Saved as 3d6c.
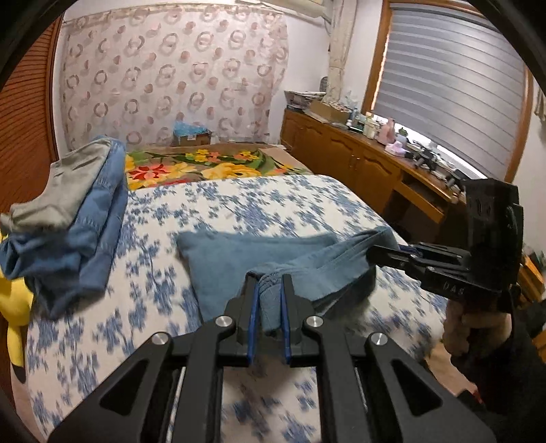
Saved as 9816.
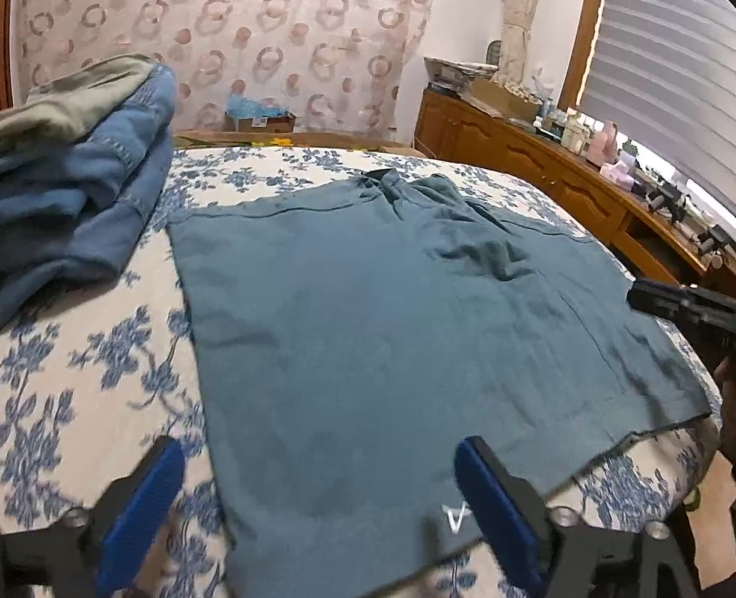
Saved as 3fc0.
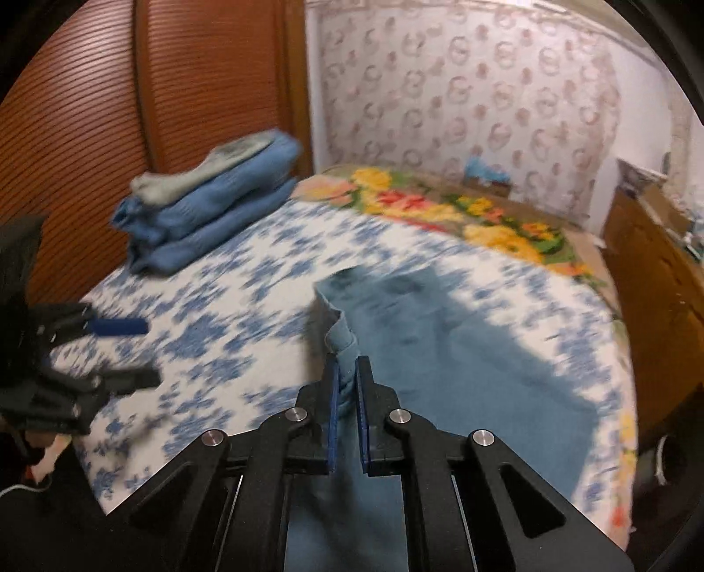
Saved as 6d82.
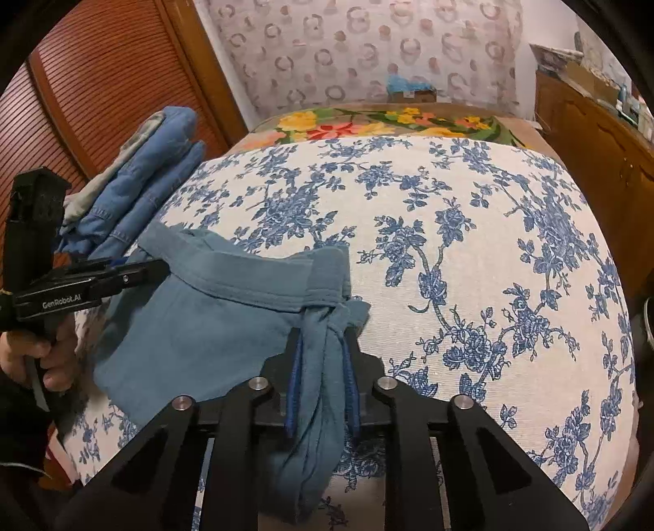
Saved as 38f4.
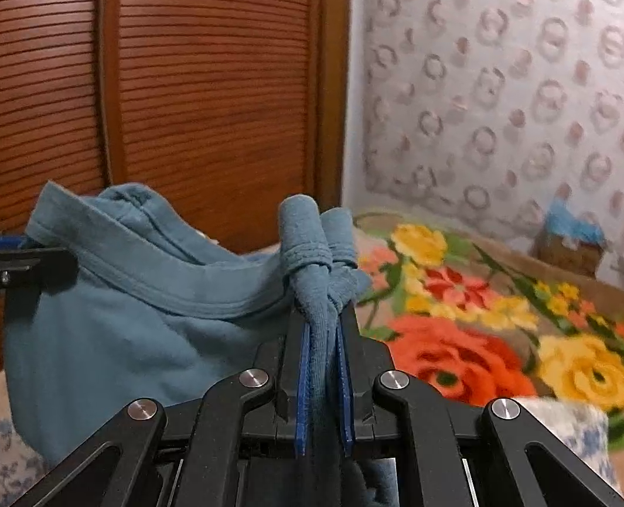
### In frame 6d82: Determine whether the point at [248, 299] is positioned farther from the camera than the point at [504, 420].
yes

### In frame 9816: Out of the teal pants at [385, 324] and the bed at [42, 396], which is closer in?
I'd say the bed.

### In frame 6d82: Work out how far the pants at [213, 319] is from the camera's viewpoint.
It's about 5.6 inches away.

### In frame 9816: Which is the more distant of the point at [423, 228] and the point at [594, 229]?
The more distant is the point at [594, 229].

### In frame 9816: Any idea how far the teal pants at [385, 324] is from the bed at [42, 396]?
They're about 7.2 inches apart.

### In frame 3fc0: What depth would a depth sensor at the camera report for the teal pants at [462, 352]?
8.0 inches from the camera.

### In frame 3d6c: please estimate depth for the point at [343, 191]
19.8 inches.

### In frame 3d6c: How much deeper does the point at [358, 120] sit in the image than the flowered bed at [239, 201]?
49.0 inches, approximately.

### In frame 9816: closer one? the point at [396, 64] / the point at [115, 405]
Closer: the point at [115, 405]

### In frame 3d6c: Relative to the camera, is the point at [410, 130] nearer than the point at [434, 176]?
no

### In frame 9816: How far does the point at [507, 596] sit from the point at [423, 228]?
Roughly 10.2 inches.

